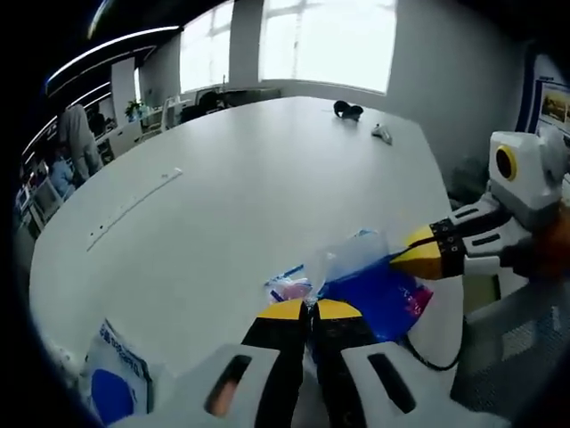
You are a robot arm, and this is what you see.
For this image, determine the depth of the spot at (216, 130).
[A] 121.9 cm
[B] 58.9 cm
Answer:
B
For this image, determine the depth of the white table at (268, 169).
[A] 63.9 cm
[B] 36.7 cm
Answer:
B
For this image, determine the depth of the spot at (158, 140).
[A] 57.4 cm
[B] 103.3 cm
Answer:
A
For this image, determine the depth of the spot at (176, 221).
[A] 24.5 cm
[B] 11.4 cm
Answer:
A
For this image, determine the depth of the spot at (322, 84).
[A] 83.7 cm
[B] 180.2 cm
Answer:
B
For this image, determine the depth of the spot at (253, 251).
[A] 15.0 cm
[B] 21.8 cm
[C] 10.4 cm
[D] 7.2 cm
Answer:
B
